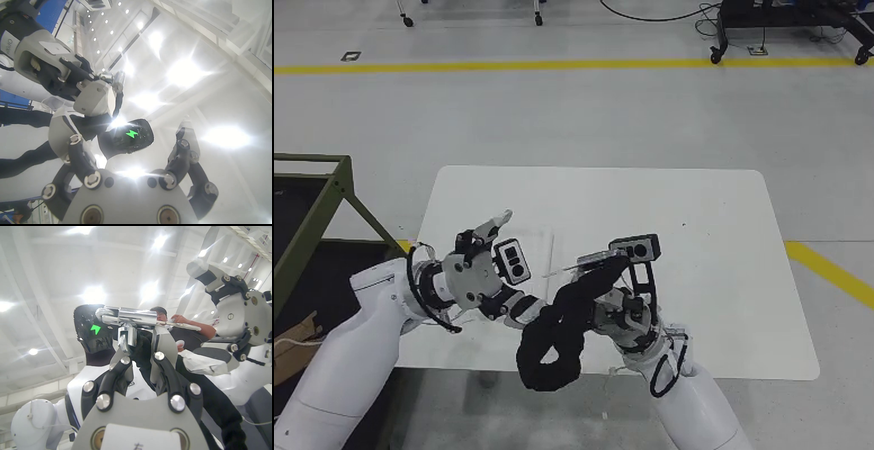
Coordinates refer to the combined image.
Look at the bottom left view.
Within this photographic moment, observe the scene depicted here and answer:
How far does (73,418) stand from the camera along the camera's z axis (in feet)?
0.835

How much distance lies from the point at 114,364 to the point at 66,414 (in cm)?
33.2

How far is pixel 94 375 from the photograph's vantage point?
0.322 meters

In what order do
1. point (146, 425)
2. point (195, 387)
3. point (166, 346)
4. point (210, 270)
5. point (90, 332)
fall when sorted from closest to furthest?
point (146, 425) → point (195, 387) → point (166, 346) → point (210, 270) → point (90, 332)

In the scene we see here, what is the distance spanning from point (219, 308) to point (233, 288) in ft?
0.097

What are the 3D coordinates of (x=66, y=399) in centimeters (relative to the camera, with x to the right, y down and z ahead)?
(-22.0, 19.7, 28.6)

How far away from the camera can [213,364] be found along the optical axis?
104 millimetres

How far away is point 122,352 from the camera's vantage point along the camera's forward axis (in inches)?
3.69

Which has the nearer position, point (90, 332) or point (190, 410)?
point (190, 410)

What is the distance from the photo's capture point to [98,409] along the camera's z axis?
54 millimetres

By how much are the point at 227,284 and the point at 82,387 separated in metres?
0.395

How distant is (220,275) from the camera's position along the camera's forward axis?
121mm

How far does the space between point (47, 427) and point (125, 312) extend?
0.382m

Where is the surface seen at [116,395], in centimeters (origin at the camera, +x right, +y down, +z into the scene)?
(-1.4, 3.8, 6.2)

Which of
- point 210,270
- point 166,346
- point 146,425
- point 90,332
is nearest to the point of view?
point 146,425

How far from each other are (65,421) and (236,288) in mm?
470

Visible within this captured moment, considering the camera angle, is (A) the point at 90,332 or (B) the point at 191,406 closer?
(B) the point at 191,406

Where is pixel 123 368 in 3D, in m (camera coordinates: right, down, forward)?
(-0.012, 0.027, 0.077)

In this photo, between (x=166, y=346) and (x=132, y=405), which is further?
(x=166, y=346)

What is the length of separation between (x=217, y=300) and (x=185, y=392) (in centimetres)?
14.3

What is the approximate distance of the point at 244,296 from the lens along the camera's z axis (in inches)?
4.55

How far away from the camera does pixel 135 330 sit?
0.089 m

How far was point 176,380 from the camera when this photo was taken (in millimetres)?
66
